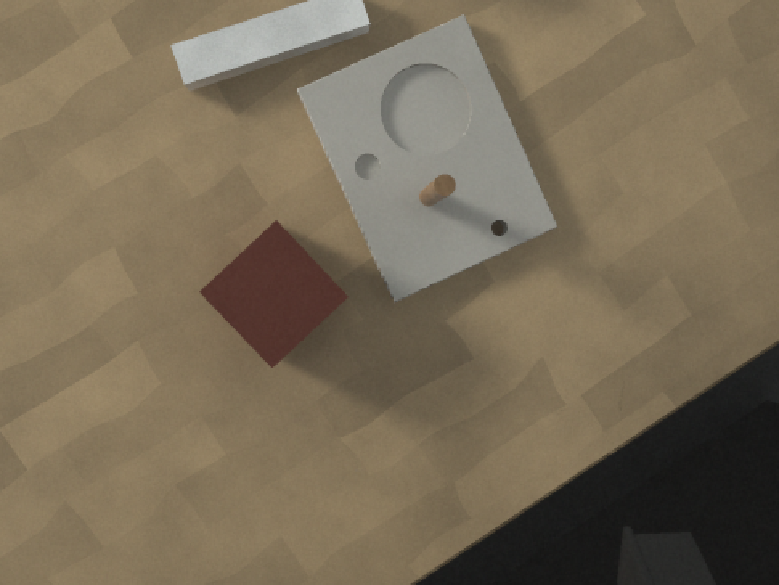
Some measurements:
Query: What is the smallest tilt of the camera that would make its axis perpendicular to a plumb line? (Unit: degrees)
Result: Approximately 86°.
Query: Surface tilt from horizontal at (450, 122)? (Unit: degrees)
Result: Approximately 0°.
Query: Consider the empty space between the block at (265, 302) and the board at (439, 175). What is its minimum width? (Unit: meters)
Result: Approximately 0.017 meters.
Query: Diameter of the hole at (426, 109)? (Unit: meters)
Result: Approximately 0.039 meters.
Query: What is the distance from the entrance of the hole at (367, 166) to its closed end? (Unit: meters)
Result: Approximately 0.003 meters.
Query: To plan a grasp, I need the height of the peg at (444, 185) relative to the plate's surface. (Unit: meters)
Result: Approximately 0.054 meters.
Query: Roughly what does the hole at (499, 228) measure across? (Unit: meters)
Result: Approximately 0.007 meters.
